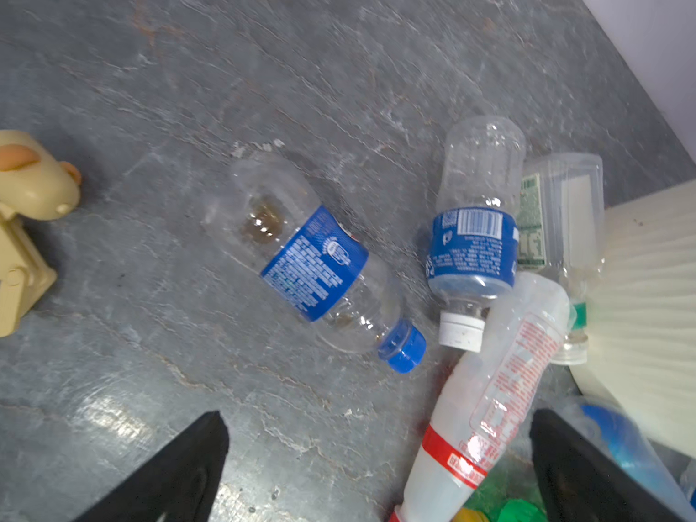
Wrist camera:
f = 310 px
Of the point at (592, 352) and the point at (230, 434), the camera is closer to the point at (230, 434).
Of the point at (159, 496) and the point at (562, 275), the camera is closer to the point at (159, 496).
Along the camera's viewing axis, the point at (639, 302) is 21.7 centimetres out.
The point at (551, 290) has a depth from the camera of 21.3 centimetres.
